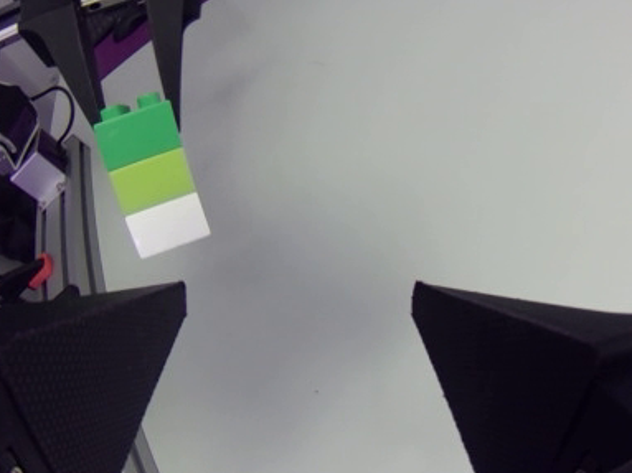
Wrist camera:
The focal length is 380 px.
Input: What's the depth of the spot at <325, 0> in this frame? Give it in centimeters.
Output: It's about 43.1cm away.
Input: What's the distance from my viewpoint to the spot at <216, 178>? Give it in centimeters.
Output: It's 34.5cm away.
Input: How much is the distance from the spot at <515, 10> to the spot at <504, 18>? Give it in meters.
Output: It comes to 0.024m.
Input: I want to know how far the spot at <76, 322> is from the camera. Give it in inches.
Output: 2.3in or so.
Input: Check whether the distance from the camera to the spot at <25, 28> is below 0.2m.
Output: Yes.
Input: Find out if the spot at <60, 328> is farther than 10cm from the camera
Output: No.
